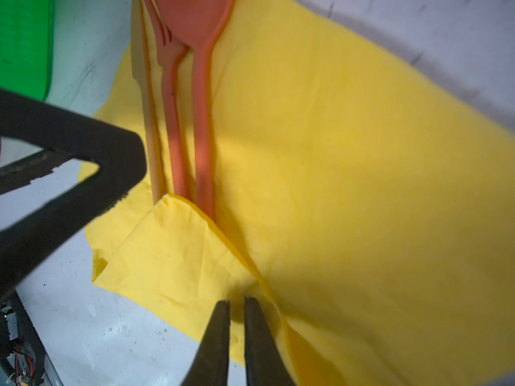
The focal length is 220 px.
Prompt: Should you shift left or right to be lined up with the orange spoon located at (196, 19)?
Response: Left.

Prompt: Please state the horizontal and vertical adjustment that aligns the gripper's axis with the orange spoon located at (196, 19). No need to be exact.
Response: Left 0.02 metres, up 0.11 metres.

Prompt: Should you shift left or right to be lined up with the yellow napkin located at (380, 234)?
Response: Right.

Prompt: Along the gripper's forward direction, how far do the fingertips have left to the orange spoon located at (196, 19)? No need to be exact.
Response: About 0.06 metres.

